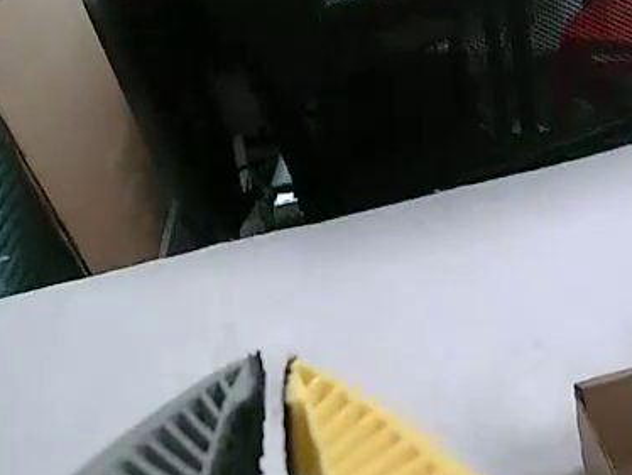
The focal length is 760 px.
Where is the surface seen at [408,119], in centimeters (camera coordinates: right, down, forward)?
(8.2, -10.6, 67.6)

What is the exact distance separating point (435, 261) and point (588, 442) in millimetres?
189

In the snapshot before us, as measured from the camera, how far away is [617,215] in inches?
18.67

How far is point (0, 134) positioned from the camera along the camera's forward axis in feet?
3.340

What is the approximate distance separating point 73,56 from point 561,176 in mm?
956

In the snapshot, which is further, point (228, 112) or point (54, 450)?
point (228, 112)

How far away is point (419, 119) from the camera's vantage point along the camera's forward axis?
0.676 metres

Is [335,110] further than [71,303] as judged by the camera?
Yes

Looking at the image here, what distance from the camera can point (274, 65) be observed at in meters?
0.637

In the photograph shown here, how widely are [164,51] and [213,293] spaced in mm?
1347

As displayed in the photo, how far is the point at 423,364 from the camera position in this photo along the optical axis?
16.32 inches

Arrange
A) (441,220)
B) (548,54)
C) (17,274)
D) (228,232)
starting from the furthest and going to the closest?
1. (228,232)
2. (17,274)
3. (548,54)
4. (441,220)

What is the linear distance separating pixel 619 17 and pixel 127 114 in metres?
1.007

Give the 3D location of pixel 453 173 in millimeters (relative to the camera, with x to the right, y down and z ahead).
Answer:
(131, -61, 720)

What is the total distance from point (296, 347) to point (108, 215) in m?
0.854

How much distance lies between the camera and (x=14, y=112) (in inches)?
40.53

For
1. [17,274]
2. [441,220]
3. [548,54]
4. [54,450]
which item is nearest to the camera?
[54,450]

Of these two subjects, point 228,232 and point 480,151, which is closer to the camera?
point 480,151

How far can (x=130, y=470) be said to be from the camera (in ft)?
0.317

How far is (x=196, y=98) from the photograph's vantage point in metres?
1.907

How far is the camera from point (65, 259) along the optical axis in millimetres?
1129

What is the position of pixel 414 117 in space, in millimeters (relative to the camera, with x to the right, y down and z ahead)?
(88, -107, 674)

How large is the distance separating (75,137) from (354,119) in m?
0.649
